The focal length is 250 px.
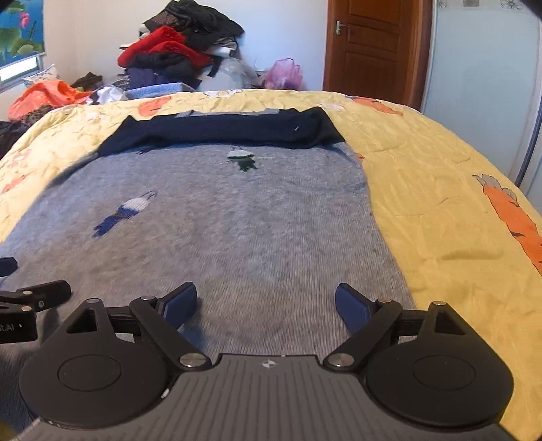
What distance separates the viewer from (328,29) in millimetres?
1657

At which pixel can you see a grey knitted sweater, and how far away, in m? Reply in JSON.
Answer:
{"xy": [257, 224], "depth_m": 0.202}

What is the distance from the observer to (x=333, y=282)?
158 mm

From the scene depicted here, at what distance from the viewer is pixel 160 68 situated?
1296 millimetres

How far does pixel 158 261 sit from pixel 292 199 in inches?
4.98

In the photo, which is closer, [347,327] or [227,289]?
[347,327]

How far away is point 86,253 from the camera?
0.173m

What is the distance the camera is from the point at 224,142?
0.333m

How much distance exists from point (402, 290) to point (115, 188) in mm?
297

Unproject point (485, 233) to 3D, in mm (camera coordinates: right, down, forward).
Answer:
(232, 7, 195)

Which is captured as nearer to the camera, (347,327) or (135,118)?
(347,327)

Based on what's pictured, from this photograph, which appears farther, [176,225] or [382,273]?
[176,225]

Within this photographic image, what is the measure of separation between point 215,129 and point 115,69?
8.475ft

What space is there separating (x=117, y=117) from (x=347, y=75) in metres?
2.105

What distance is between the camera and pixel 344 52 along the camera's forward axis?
1776mm

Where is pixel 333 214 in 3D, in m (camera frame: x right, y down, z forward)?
(0.055, -0.010, 0.209)

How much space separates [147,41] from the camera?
1.212 metres

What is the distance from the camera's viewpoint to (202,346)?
12.4cm
